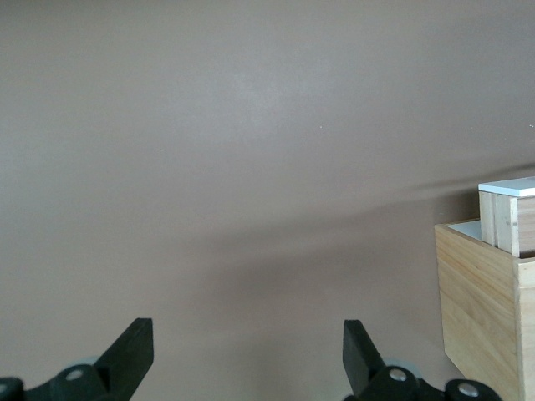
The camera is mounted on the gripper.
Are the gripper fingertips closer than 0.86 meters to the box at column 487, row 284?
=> Yes.
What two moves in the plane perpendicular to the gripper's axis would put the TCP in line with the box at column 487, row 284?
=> 0.311 meters right / 0.074 meters down.
